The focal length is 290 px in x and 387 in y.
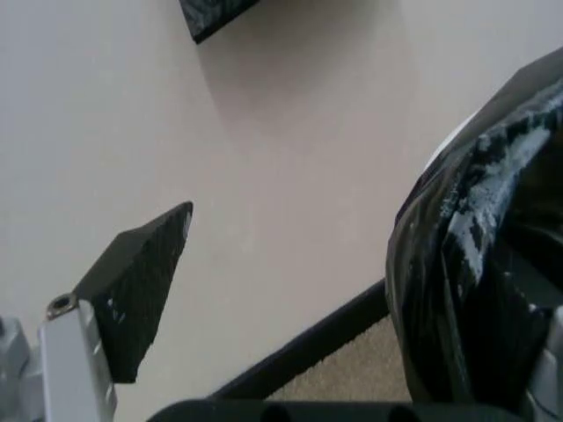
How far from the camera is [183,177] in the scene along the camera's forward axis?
0.37 metres

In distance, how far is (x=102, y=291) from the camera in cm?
7.1

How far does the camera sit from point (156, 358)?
0.41 meters

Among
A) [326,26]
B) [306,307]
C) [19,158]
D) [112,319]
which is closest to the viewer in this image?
[112,319]

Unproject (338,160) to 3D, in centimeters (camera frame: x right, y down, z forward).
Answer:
(8.9, -6.1, 43.2)

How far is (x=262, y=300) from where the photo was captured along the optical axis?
17.37 inches

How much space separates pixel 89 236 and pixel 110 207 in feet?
0.13

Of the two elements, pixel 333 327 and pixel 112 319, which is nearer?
pixel 112 319

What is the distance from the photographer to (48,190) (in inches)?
13.03

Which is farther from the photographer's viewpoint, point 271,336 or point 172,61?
point 271,336

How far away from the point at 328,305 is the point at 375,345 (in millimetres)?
89

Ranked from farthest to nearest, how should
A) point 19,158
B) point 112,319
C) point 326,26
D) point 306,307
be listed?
point 306,307 → point 326,26 → point 19,158 → point 112,319

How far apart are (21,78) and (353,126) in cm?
40.8

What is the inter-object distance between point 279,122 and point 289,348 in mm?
271

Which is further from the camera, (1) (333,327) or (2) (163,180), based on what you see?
(1) (333,327)

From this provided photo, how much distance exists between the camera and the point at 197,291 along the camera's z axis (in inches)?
16.06

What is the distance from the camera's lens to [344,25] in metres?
0.40

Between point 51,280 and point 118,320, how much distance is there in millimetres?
368

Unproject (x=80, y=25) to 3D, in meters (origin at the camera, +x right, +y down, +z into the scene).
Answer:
(-0.219, -0.156, 0.310)

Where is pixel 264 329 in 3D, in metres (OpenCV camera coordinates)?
(-0.024, 0.137, 0.452)

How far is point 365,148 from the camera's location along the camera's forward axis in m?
0.44

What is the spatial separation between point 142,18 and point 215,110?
11.0cm

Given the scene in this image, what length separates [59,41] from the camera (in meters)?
0.31
